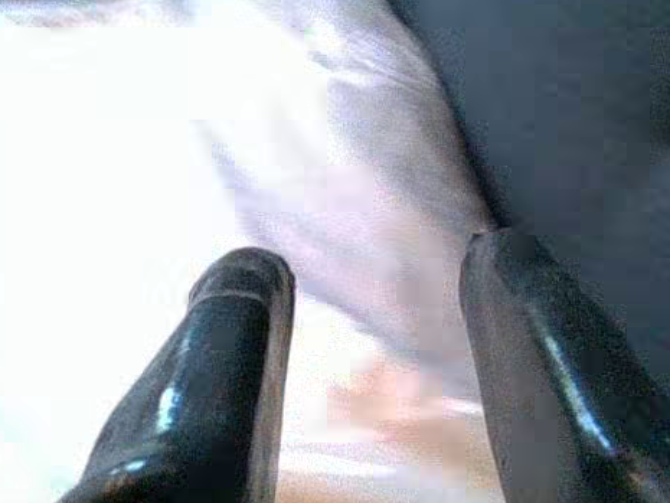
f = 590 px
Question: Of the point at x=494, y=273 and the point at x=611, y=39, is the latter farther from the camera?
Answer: Yes.

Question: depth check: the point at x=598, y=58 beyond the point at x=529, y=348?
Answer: Yes.

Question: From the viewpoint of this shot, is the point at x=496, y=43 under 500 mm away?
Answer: Yes.

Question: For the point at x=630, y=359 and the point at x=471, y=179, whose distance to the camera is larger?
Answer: The point at x=471, y=179.

